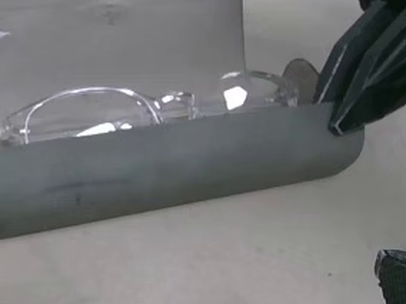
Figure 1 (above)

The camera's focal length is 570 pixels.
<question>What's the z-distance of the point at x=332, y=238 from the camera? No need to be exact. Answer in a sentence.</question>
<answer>From the viewpoint of this photo, the point at x=332, y=238 is 0.22 m away.</answer>
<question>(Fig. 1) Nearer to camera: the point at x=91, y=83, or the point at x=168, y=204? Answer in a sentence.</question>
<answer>Between the point at x=91, y=83 and the point at x=168, y=204, the one closer to the camera is the point at x=168, y=204.</answer>
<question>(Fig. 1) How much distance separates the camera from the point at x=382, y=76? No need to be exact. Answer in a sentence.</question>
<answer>The estimated depth of the point at x=382, y=76 from the camera is 0.22 m.</answer>
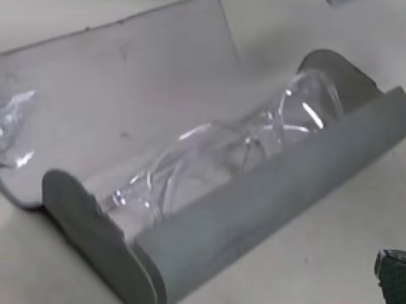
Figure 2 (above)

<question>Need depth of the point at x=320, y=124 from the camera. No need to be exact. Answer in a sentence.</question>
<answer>The point at x=320, y=124 has a depth from the camera of 0.26 m.</answer>
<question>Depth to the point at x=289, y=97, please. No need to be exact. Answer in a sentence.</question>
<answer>The range from the camera to the point at x=289, y=97 is 0.27 m.</answer>
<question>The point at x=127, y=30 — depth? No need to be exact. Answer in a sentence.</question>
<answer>From the viewpoint of this photo, the point at x=127, y=30 is 0.26 m away.</answer>
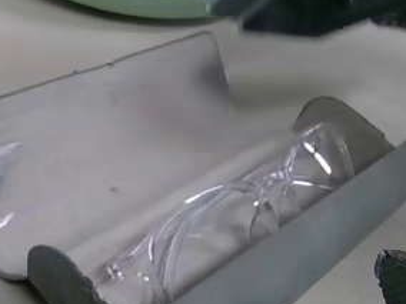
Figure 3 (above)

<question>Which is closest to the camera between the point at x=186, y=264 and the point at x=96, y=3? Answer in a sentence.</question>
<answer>For the point at x=186, y=264 versus the point at x=96, y=3, closer to the camera is the point at x=186, y=264.</answer>
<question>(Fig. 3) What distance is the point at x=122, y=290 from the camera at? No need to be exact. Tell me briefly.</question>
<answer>The scene depth at the point at x=122, y=290 is 0.16 m.</answer>
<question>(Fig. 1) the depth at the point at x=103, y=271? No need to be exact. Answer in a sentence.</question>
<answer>The camera is separated from the point at x=103, y=271 by 0.18 m.</answer>
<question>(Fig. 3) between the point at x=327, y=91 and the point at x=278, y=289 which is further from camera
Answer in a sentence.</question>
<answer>Checking the point at x=327, y=91 against the point at x=278, y=289, the farther from the camera turns out to be the point at x=327, y=91.</answer>
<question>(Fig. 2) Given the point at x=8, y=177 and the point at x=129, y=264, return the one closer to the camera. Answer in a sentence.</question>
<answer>Looking at the point at x=8, y=177 and the point at x=129, y=264, the camera sits closer to the point at x=129, y=264.</answer>
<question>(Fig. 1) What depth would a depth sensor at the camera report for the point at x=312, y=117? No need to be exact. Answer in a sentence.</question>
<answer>The range from the camera to the point at x=312, y=117 is 0.23 m.</answer>
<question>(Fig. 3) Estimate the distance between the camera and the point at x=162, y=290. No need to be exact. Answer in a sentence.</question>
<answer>The z-distance from the camera to the point at x=162, y=290 is 0.17 m.</answer>
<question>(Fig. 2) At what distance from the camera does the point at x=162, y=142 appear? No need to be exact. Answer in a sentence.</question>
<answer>From where the picture was taken, the point at x=162, y=142 is about 0.24 m away.</answer>
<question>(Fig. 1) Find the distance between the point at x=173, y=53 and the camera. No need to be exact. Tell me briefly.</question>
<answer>The point at x=173, y=53 is at a depth of 0.28 m.</answer>
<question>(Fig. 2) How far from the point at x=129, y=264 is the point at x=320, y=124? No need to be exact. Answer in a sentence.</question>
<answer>As the crow flies, the point at x=320, y=124 to the point at x=129, y=264 is 0.13 m.</answer>
